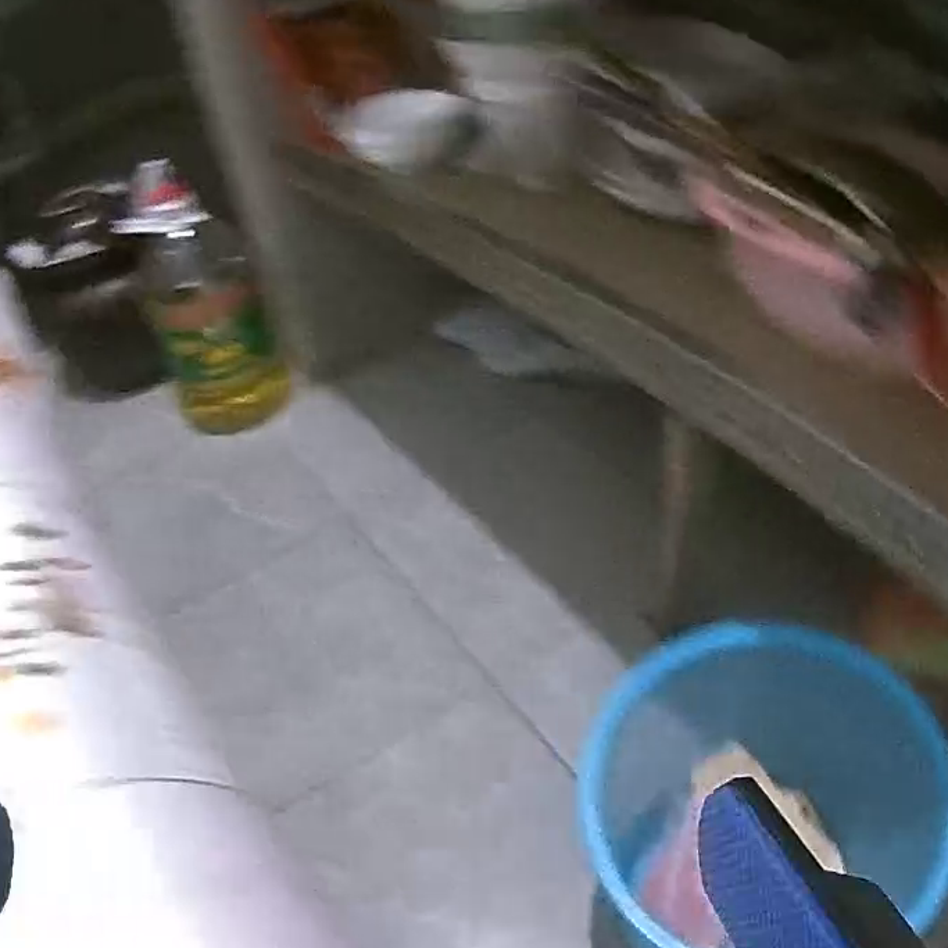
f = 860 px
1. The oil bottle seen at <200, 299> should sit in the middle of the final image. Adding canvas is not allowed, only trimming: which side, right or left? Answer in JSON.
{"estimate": "right"}
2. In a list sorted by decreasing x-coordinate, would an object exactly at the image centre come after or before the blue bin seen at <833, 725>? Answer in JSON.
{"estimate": "after"}
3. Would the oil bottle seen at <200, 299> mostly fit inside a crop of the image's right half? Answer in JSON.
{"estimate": "no"}
